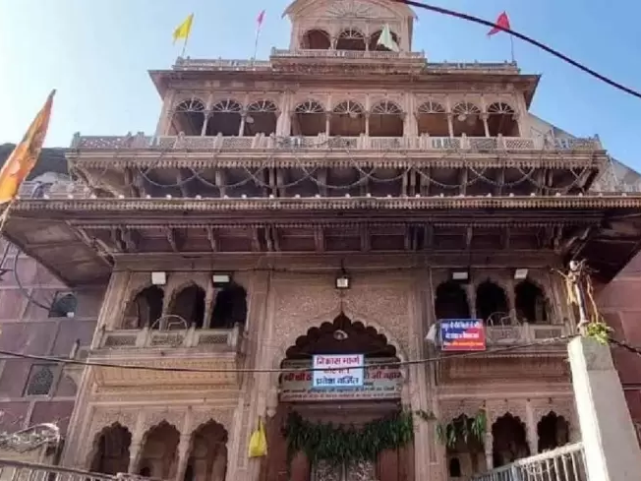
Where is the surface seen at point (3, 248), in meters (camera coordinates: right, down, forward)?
(-9.65, 0.24, 15.91)

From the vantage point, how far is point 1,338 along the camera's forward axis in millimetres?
13953

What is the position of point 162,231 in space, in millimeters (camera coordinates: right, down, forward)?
(-3468, -197, 11412)

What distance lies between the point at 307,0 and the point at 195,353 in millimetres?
13046

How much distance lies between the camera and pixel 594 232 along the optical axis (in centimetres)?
1107

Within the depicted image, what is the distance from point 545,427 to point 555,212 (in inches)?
178

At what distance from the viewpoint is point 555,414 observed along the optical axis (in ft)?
32.2

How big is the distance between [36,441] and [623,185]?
17807 mm

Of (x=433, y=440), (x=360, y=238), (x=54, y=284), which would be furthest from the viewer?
(x=54, y=284)

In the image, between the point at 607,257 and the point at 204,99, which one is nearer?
the point at 607,257

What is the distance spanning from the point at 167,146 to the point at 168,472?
7598 millimetres

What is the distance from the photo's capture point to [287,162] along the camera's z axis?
12.6 meters

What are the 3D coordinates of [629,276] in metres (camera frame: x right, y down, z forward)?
(8.56, 1.00, 14.05)

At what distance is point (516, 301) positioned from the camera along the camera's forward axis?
39.3 feet

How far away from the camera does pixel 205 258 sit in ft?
38.6

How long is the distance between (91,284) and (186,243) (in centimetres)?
377

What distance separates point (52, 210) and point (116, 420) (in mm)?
4381

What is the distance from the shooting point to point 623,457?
5.28 meters

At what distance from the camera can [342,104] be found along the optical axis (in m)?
15.2

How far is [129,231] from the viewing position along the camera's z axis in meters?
11.3

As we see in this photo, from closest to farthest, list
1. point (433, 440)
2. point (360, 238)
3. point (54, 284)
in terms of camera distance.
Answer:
point (433, 440) < point (360, 238) < point (54, 284)

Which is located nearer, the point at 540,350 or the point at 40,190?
the point at 540,350

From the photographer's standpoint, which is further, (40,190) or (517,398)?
(40,190)
